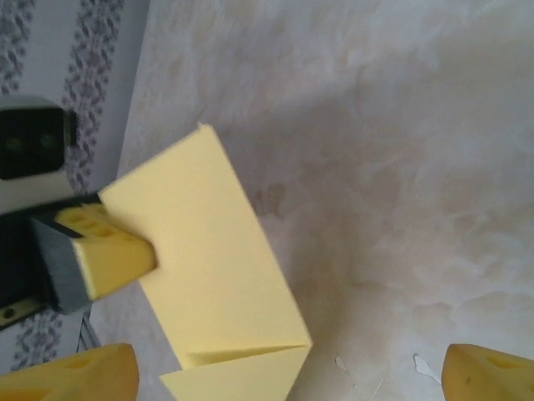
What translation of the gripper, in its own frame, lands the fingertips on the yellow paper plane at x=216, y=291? left: 0.036 meters, down: 0.040 meters and forward: 0.084 meters
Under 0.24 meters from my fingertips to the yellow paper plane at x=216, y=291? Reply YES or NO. YES
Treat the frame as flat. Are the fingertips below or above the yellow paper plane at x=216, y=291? below
